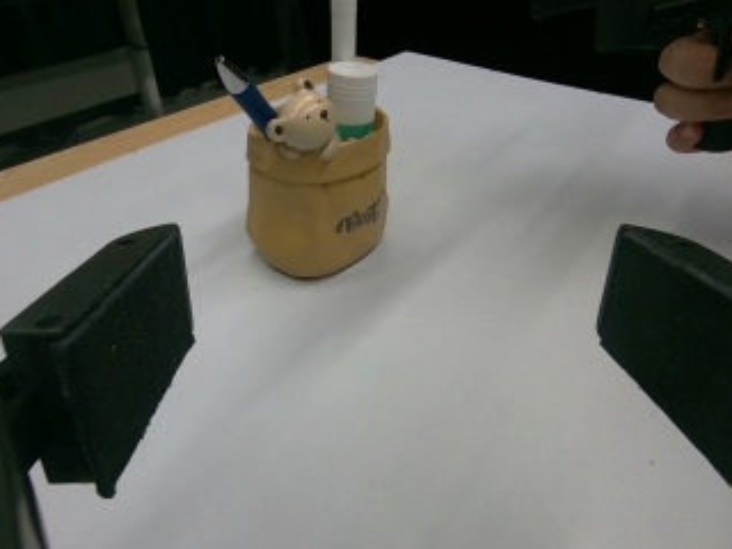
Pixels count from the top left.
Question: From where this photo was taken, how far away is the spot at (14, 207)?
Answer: around 342 millimeters

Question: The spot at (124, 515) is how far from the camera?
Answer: around 178 millimeters

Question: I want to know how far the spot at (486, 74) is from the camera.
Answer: around 584 millimeters

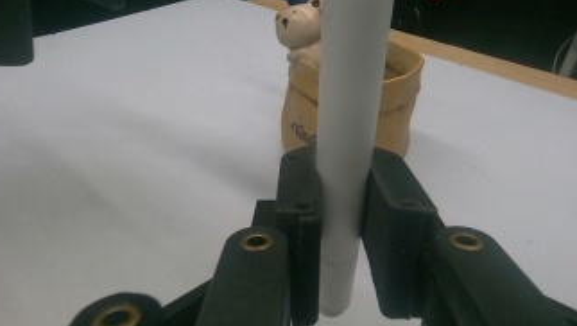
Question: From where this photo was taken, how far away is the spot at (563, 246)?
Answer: around 208 millimeters

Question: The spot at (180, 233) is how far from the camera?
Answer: around 219 millimeters

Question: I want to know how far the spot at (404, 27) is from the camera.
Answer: around 1819 millimeters

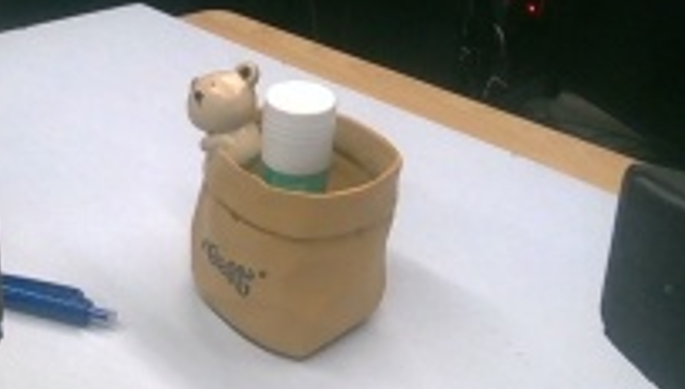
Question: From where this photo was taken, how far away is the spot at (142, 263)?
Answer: around 335 millimeters

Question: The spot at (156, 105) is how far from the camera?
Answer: around 486 millimeters

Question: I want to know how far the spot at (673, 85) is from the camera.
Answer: around 1800 millimeters

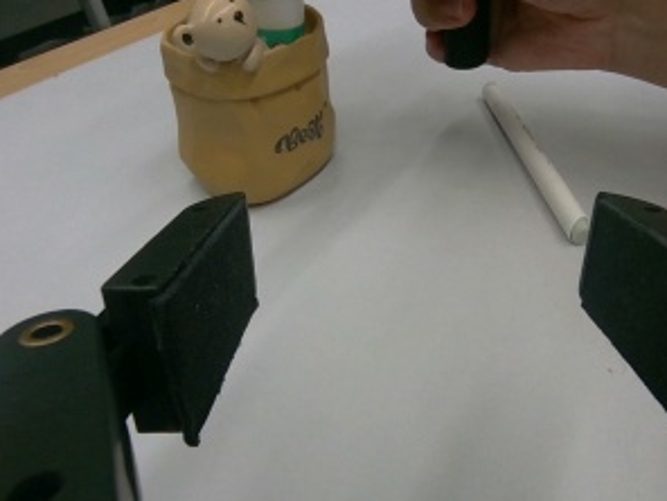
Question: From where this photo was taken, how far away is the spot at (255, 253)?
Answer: around 241 millimeters

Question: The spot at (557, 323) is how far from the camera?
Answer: around 196 millimeters

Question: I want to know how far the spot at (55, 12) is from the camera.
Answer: around 1583 millimeters

